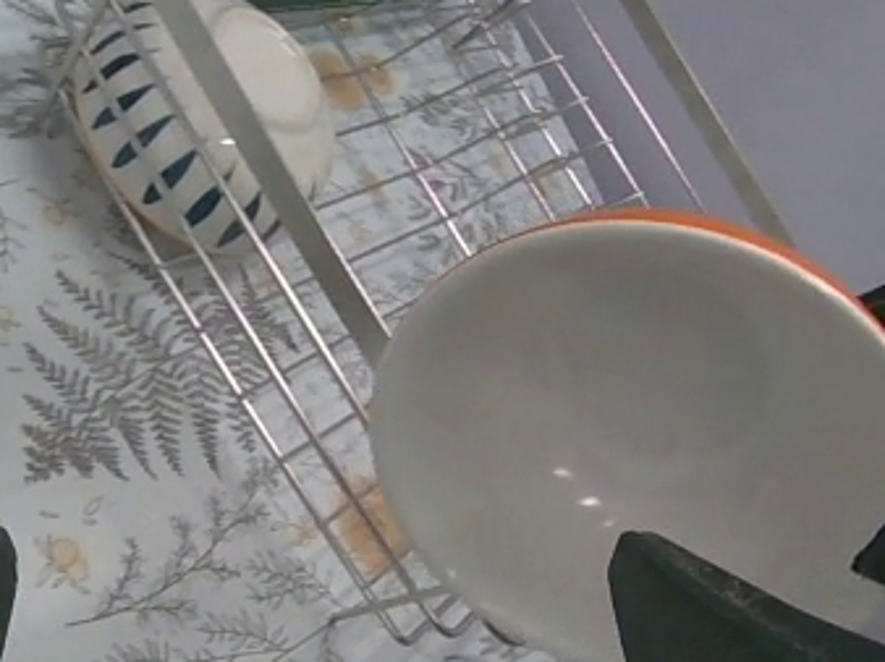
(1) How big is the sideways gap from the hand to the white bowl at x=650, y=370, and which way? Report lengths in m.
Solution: That's 0.072 m to the right.
